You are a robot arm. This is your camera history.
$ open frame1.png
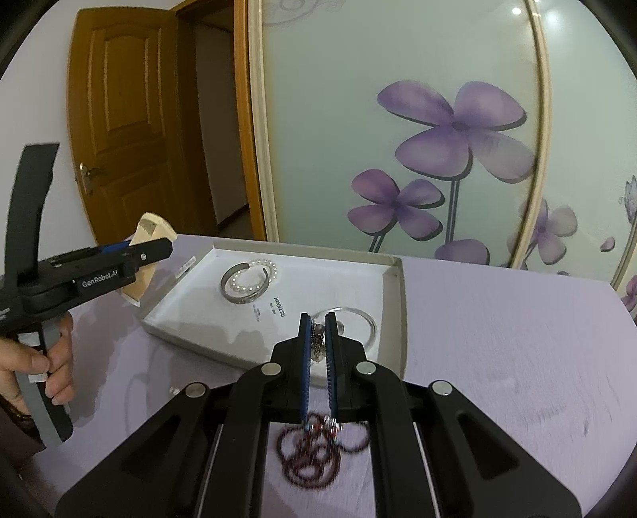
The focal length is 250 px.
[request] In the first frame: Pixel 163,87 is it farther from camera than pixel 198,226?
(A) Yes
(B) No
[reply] (B) No
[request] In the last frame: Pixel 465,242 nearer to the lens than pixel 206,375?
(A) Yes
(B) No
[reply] (B) No
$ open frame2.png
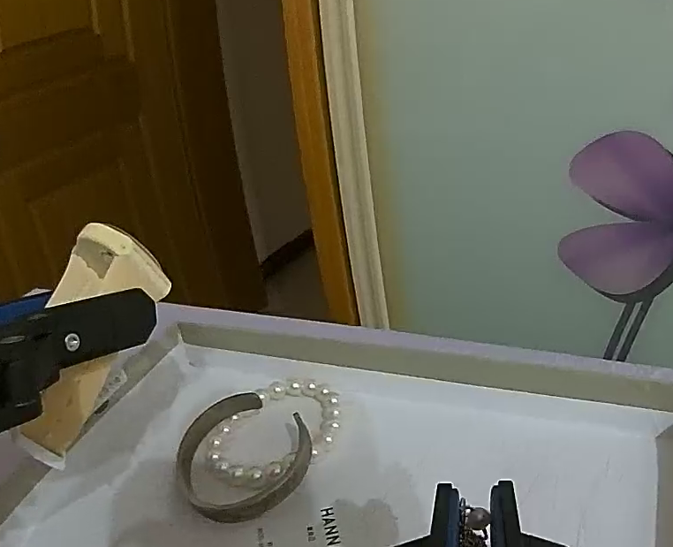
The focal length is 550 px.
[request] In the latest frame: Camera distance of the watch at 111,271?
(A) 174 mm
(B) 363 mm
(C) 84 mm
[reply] (A) 174 mm
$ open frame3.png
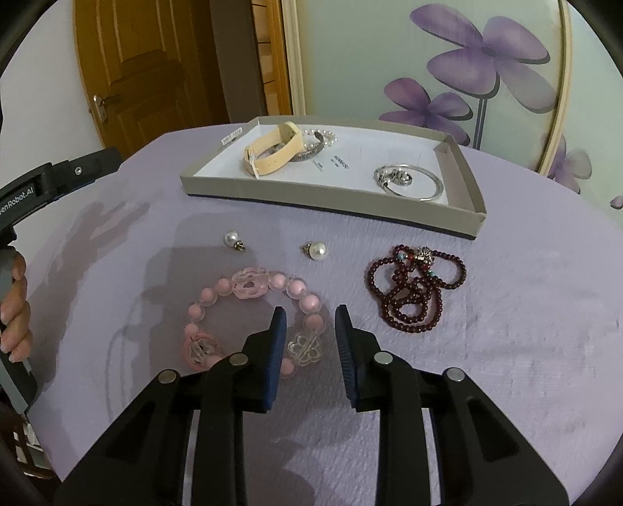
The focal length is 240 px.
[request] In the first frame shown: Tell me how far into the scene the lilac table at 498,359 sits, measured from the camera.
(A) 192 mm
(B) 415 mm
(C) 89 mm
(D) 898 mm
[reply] (A) 192 mm
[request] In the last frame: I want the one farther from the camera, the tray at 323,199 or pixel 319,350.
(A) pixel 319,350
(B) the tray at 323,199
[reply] (B) the tray at 323,199
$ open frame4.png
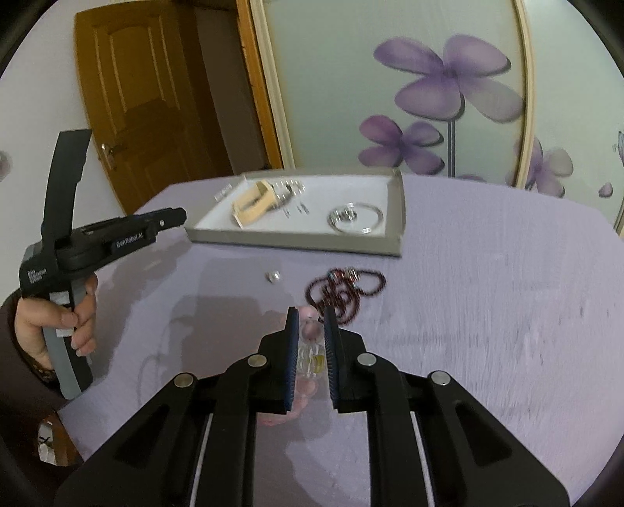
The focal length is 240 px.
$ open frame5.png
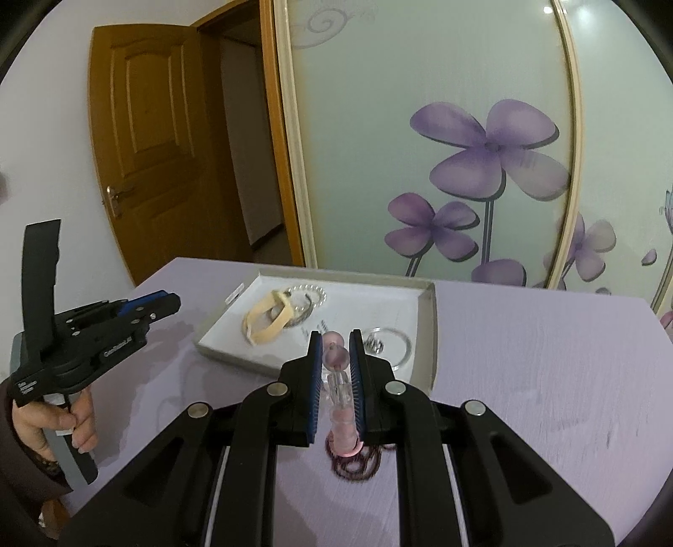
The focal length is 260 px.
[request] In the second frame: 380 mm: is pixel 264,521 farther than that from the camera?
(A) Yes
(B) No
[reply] (B) No
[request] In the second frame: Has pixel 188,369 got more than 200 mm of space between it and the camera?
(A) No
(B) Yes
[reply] (B) Yes
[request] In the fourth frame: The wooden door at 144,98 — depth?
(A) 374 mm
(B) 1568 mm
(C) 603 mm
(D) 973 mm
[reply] (D) 973 mm
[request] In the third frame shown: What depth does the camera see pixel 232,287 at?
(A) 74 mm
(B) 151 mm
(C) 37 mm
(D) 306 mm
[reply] (B) 151 mm
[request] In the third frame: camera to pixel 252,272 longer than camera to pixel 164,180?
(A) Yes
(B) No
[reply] (B) No
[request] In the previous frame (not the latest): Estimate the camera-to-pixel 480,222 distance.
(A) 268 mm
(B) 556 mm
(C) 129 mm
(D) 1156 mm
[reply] (A) 268 mm
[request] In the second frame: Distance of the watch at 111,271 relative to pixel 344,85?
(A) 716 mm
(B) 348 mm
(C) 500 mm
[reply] (C) 500 mm
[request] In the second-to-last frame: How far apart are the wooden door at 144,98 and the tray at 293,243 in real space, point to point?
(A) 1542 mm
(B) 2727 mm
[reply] (A) 1542 mm
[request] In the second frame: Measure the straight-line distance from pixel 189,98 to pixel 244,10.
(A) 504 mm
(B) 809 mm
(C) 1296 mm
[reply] (A) 504 mm
